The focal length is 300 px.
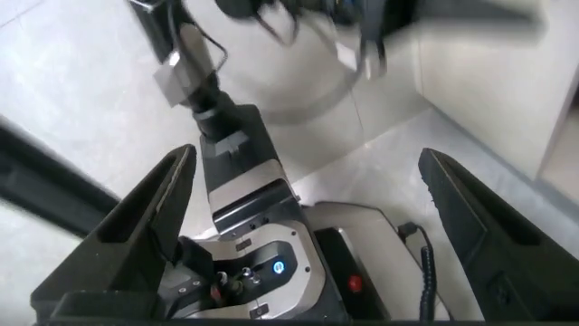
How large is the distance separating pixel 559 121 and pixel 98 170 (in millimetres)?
1108

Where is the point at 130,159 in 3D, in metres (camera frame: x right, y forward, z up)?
(-0.468, 0.871, 0.008)

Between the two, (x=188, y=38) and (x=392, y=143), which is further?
(x=392, y=143)

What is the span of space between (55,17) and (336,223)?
0.753m

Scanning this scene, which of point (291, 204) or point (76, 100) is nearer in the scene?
point (291, 204)

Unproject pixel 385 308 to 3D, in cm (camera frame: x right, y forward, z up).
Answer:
(19.2, 58.1, -28.9)

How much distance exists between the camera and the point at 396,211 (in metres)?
0.984

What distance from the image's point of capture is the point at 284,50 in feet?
2.612

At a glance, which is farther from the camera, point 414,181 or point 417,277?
point 414,181

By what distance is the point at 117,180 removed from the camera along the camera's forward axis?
0.910m

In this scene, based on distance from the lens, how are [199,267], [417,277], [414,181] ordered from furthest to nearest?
[414,181] → [417,277] → [199,267]

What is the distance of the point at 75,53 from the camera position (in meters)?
0.655

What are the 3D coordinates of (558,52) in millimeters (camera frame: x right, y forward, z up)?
(411, 447, 167)

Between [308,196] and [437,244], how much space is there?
49.3cm

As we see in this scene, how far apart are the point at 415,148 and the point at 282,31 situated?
1.970 ft

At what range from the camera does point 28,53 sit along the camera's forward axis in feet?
2.079

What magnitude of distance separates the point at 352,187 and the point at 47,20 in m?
0.965

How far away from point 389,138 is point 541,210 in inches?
18.94

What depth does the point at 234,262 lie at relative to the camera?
462 millimetres

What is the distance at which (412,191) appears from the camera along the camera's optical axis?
99.0 centimetres

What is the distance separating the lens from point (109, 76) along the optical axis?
703 mm

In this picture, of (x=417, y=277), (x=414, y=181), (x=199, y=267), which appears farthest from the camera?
(x=414, y=181)

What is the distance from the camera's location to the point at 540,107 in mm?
532
